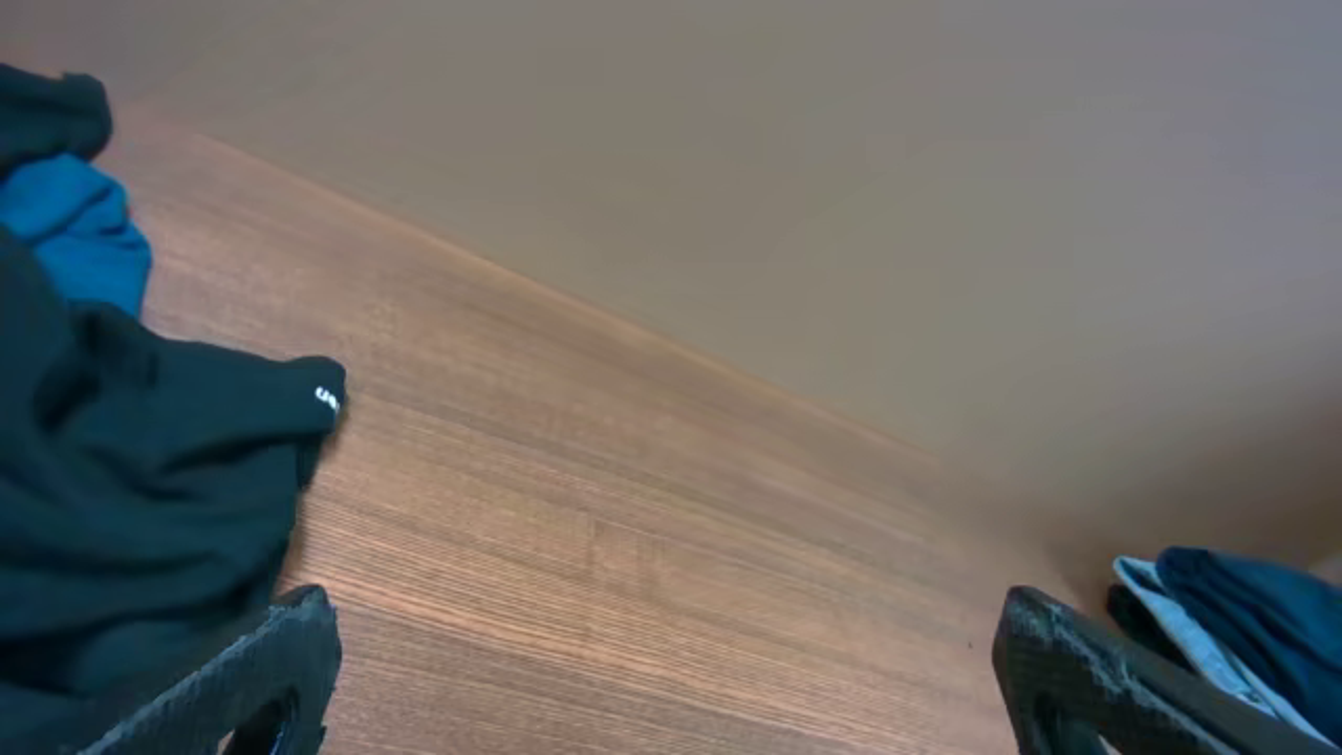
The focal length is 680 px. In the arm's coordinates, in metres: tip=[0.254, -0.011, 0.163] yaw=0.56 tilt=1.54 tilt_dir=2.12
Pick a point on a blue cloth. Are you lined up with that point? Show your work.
Blue cloth: pixel (63, 202)
Spot straight below the gripper: below the picture
Offset right in the picture ≈ -0.277 m
Offset up in the picture ≈ 0.287 m
Picture right, in the arm's axes = (cos(yaw), sin(yaw)) = (cos(0.56), sin(0.56)) = (0.847, 0.531)
Picture up, in the arm's axes = (-sin(yaw), cos(yaw)) = (-0.531, 0.847)
Move = offset right * picture right + offset up * picture up = -0.277 * (0.847, 0.531) + 0.287 * (-0.531, 0.847) = (-0.387, 0.096) m
Goal = tip + move = (0.254, -0.011) + (-0.387, 0.096) = (-0.133, 0.085) m
Distance to move = sqrt((-0.387)^2 + 0.096^2) = 0.399 m
Lined up (within 0.02 m)? 0.399 >= 0.02, so no
